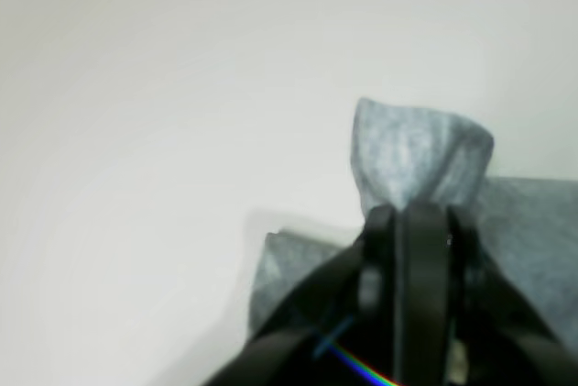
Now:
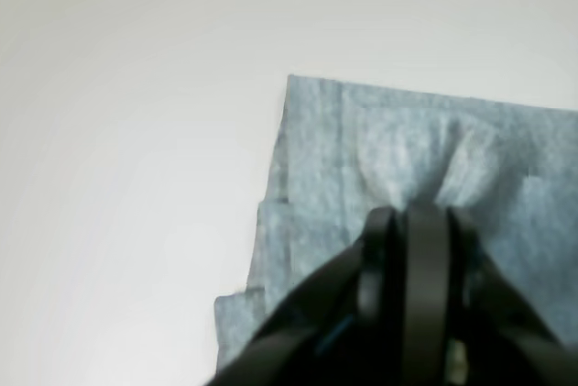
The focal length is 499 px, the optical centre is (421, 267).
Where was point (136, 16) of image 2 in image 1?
[22, 382]
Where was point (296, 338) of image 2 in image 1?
on the gripper
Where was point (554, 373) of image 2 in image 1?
on the gripper
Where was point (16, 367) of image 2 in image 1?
out of view
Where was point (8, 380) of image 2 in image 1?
out of view
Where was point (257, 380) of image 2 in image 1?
on the gripper
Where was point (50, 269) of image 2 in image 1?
out of view
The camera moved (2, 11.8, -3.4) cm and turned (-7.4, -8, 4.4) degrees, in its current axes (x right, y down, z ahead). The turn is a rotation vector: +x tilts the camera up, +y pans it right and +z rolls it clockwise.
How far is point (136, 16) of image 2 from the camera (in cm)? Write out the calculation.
In image 1: (22, 382)
Lens distortion: small
Without the rotation = (22, 382) rotated by (7.4, 8, -4.4) degrees = (139, 333)
Parallax in y = 333 - 16 = 317 px
Pixels from centre = 333 - 267 = 66 px
Depth = (focal length * move down - pixels from centre * move ahead) / parallax = (499 * 11.8 - 66 * (-3.4)) / 317 = (5888.2 - (-224.4)) / 317 = 6112.6 / 317 = 19.3 cm
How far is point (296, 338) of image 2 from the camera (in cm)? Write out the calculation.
In image 1: it moves with the camera, so can't triangulate
Depth by eye ~ 8.0 cm
